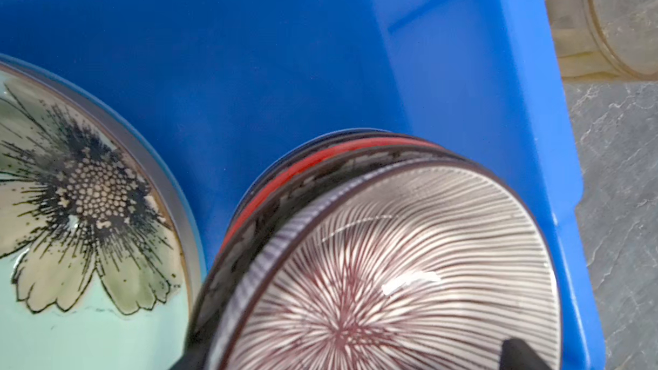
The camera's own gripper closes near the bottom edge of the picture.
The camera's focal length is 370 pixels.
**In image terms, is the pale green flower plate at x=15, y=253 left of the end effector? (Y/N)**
Y.

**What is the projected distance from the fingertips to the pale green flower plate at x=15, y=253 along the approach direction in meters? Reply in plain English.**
Estimated 0.053 m.

